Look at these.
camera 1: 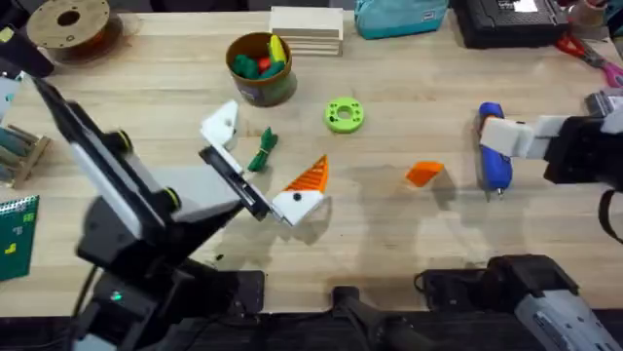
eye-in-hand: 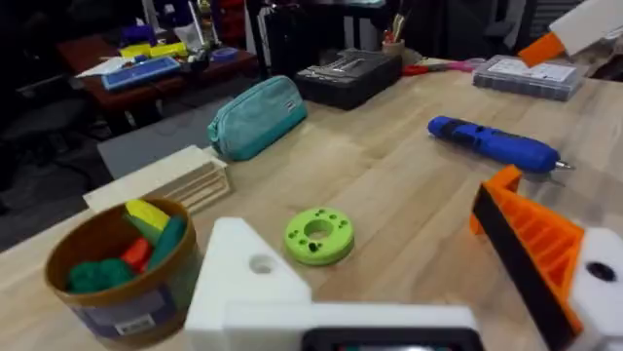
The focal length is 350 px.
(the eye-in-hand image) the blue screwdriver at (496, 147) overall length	8 in.
